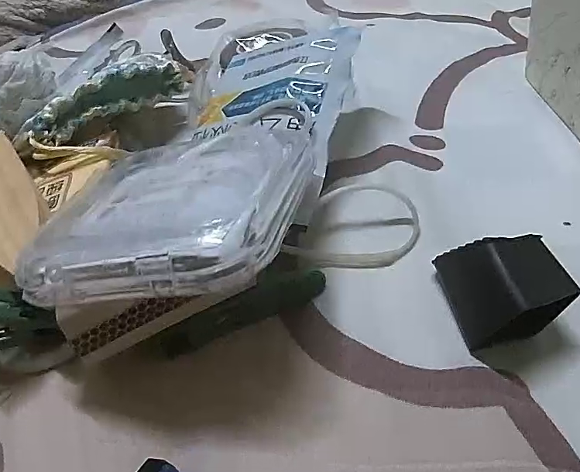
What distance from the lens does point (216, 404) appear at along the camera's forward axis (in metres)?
0.118

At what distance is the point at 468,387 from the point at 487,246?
36mm

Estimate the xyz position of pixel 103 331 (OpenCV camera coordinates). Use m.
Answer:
(-0.048, 0.022, 0.114)

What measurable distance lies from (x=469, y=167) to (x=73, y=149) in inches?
5.90

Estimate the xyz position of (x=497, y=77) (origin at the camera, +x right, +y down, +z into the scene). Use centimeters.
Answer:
(10.2, -8.6, 22.3)

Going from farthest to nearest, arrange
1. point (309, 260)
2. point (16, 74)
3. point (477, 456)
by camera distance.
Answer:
point (16, 74)
point (309, 260)
point (477, 456)

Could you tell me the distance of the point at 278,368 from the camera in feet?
0.400

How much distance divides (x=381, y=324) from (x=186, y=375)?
0.056m

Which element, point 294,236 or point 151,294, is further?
point 294,236

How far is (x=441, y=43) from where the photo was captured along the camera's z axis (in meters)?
0.259

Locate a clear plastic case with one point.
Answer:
(175, 229)

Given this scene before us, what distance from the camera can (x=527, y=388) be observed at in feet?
0.338

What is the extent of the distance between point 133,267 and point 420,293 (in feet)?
0.255

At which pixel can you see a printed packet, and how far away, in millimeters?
(276, 89), 176 millimeters

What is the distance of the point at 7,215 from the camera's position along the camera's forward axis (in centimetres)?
14.0

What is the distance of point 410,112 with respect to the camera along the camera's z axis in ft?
0.665

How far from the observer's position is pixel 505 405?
3.98 inches

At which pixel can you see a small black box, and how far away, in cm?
(508,291), 10.3 cm

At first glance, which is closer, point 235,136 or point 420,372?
point 420,372

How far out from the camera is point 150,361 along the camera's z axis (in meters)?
0.132
